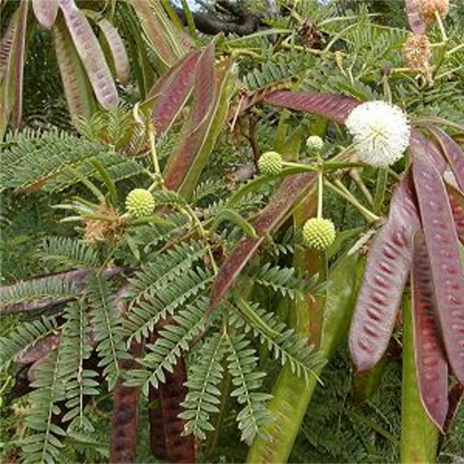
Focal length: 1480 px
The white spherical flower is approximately 0.029 m in width.
